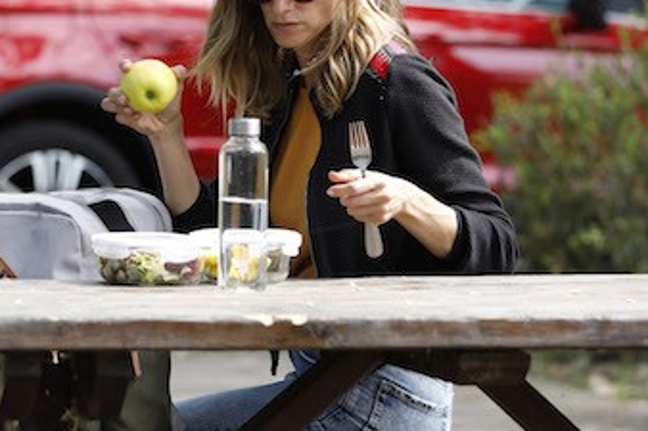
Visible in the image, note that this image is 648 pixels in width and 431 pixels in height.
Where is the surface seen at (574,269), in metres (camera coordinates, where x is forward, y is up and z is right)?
(17.94, -0.18, 0.84)

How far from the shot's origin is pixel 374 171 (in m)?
8.59

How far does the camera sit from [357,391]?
8.34 metres

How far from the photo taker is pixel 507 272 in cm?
853

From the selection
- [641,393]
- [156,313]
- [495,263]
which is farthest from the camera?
[641,393]

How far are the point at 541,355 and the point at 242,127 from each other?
10107mm

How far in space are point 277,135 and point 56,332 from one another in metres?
2.17

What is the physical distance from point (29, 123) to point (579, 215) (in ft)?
6.93

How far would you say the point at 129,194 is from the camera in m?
8.68

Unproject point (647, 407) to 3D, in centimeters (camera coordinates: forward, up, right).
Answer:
(1576, -57, 95)

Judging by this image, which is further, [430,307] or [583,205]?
[583,205]

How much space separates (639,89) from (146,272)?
10.1 metres

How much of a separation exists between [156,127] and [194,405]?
1.58ft

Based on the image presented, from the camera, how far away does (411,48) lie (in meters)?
8.83

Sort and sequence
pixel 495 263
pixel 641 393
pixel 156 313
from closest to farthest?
pixel 156 313
pixel 495 263
pixel 641 393

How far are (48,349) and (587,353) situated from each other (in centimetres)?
1110

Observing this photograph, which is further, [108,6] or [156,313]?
[108,6]

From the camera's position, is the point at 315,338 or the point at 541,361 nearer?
the point at 315,338

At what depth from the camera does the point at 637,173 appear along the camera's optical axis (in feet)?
57.6

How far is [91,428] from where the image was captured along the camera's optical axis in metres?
8.15

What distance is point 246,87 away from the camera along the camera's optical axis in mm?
8951

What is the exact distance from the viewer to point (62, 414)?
7.42m

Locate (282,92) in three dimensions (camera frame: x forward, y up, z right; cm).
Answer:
(890, 20, -7)
